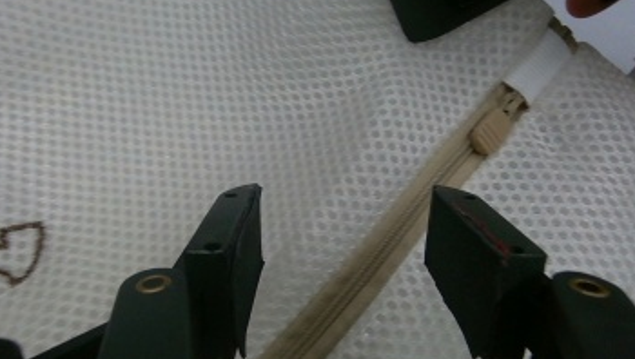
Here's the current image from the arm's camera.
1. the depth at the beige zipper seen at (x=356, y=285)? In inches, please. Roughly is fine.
The depth is 5 inches.
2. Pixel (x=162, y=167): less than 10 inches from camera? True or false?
True
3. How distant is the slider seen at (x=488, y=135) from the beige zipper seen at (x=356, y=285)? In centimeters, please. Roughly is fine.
approx 7 centimeters
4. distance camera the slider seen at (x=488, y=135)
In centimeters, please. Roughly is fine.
The depth is 14 centimeters.
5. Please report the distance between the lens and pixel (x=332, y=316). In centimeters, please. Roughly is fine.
Depth: 12 centimeters.
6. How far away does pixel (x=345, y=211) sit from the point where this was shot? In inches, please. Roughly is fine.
Estimated at 5 inches.
